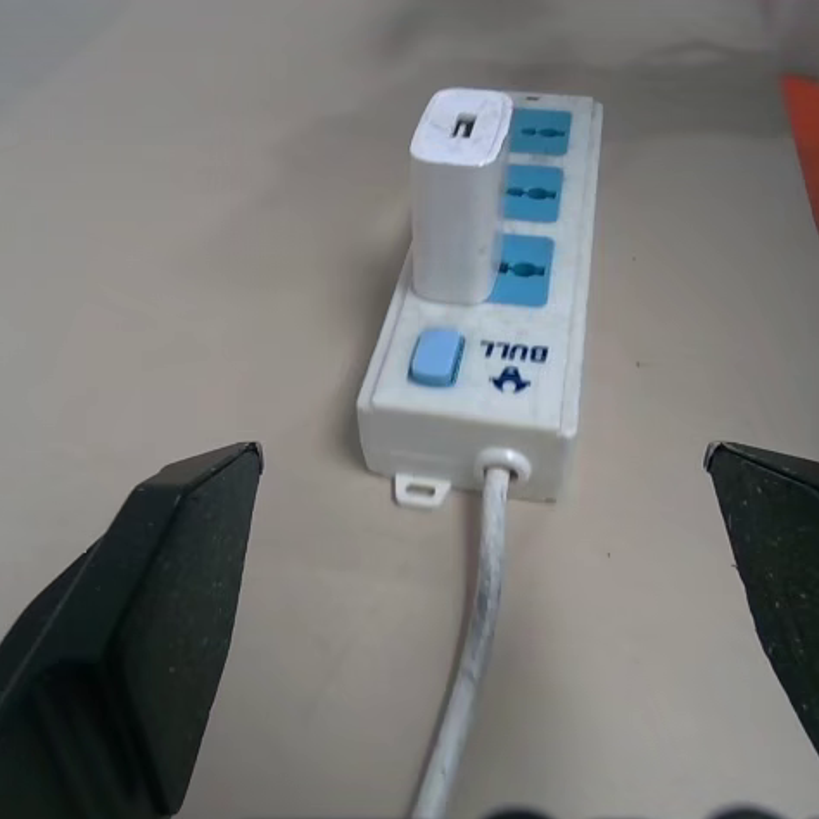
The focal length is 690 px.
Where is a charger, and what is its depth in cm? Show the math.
Position in the image: (462, 201)
Endpoints: (442, 303), (466, 88)
Size in the image = √((466 − 442)² + (303 − 88)²) = 216 px
Physical size ≈ 5.6 cm
Distance = focal length × physical size / size in the image = 690 × 5.6 / 216 = 17.9 cm
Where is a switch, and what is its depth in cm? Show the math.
Position in the image: (436, 356)
Endpoints: (411, 352), (460, 362)
Size in the image = √((460 − 411)² + (362 − 352)²) = 50 px
Physical size ≈ 1.3 cm
Distance = focal length × physical size / size in the image = 690 × 1.3 / 50 = 17.9 cm
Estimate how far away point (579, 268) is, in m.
0.197
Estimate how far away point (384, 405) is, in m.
0.171
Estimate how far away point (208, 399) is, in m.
0.210
